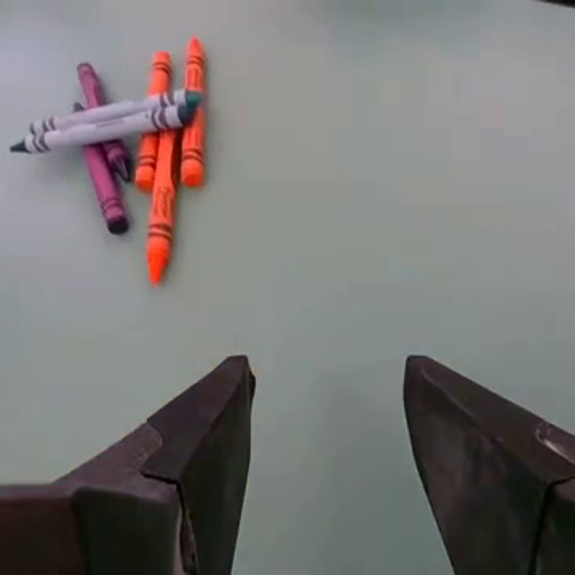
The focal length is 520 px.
If someone accidentally deleted half the image and the orange crayon at column 163, row 61 vanished, which half went, left or right?
a: left
b: right
a: left
Suppose a haze effect is added that grows stronger toward the bottom of the picture; which of the orange crayon at column 163, row 61 or the purple crayon at column 117, row 154 looks hazier?
a: the orange crayon
b: the purple crayon
b: the purple crayon
If the hand sits mid-frame, which side of it, right or left, has more room to spare because of the orange crayon at column 163, row 61?
a: left
b: right
b: right
